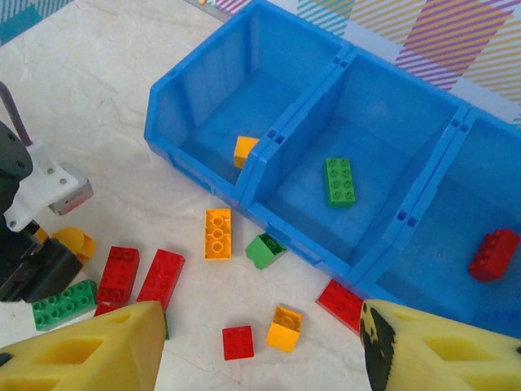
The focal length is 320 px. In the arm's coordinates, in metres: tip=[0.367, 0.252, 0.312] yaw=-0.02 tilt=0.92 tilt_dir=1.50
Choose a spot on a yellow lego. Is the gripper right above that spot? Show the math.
Yellow lego: at (285, 329)
Spot straight below the gripper: (244, 345)
Gap right in the picture: about 0.043 m
Gap up in the picture: about 0.015 m
Picture right, in the arm's axes = (cos(yaw), sin(yaw)) = (cos(-0.02), sin(-0.02)) = (1.000, -0.020)
Picture up, in the arm's axes = (-sin(yaw), cos(yaw)) = (0.020, 1.000)
Move = gap right * picture right + gap up * picture up = 0.043 * (1.000, -0.020) + 0.015 * (0.020, 1.000) = (0.043, 0.014) m
New position = tip + move = (0.367, 0.252) + (0.043, 0.014) = (0.410, 0.266) m
Length of the move = sqrt(0.043^2 + 0.014^2) = 0.045 m
Lined up (within 0.02 m)? 0.045 >= 0.02, so no
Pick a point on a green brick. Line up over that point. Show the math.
Green brick: at (339, 178)
Spot straight below the gripper: (244, 345)
Gap right in the picture: about 0.121 m
Gap up in the picture: about 0.197 m
Picture right, in the arm's axes = (cos(yaw), sin(yaw)) = (cos(-0.02), sin(-0.02)) = (1.000, -0.020)
Picture up, in the arm's axes = (-sin(yaw), cos(yaw)) = (0.020, 1.000)
Move = gap right * picture right + gap up * picture up = 0.121 * (1.000, -0.020) + 0.197 * (0.020, 1.000) = (0.125, 0.195) m
New position = tip + move = (0.367, 0.252) + (0.125, 0.195) = (0.492, 0.447) m
Length of the move = sqrt(0.125^2 + 0.195^2) = 0.232 m
Lined up to begin with (within 0.02 m)? 0.232 >= 0.02, so no
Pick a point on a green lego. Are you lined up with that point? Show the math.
Green lego: at (53, 311)
Spot straight below the gripper: (244, 345)
Gap right in the picture: about -0.210 m
Gap up in the picture: about 0.035 m
Picture right, in the arm's axes = (cos(yaw), sin(yaw)) = (cos(-0.02), sin(-0.02)) = (1.000, -0.020)
Picture up, in the arm's axes = (-sin(yaw), cos(yaw)) = (0.020, 1.000)
Move = gap right * picture right + gap up * picture up = -0.210 * (1.000, -0.020) + 0.035 * (0.020, 1.000) = (-0.209, 0.039) m
New position = tip + move = (0.367, 0.252) + (-0.209, 0.039) = (0.158, 0.291) m
Length of the move = sqrt((-0.209)^2 + 0.039^2) = 0.213 m
Lined up (within 0.02 m)? 0.213 >= 0.02, so no
